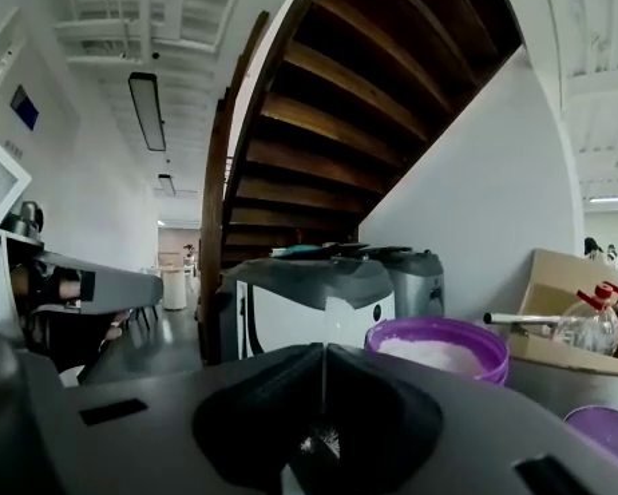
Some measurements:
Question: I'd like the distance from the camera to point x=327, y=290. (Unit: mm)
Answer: around 505 mm

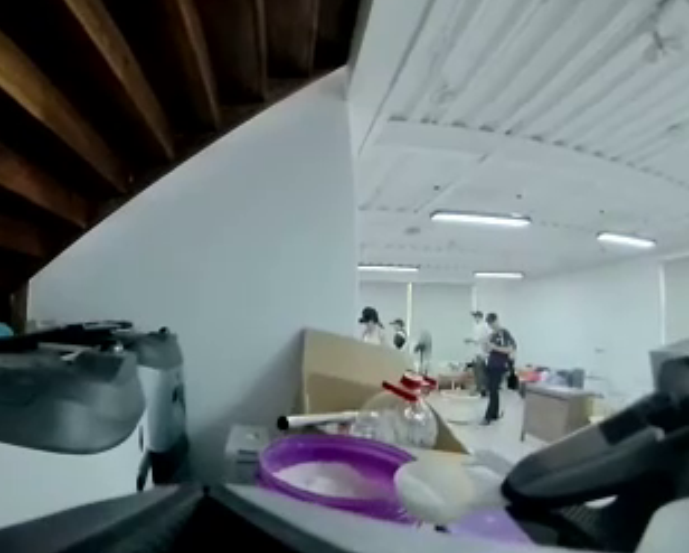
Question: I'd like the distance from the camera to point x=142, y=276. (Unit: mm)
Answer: around 1385 mm

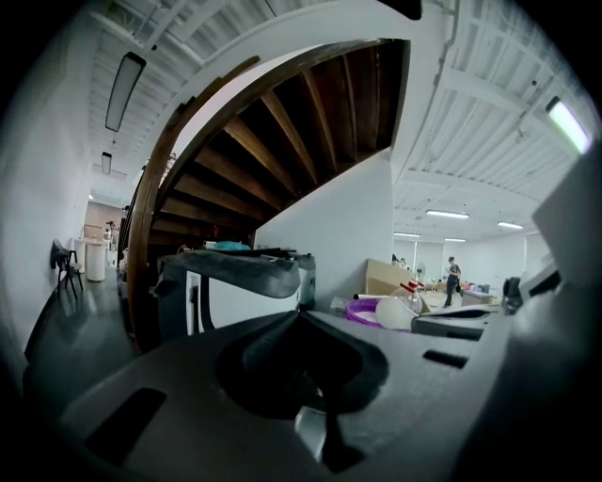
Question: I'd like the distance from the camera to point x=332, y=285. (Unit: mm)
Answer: around 1557 mm

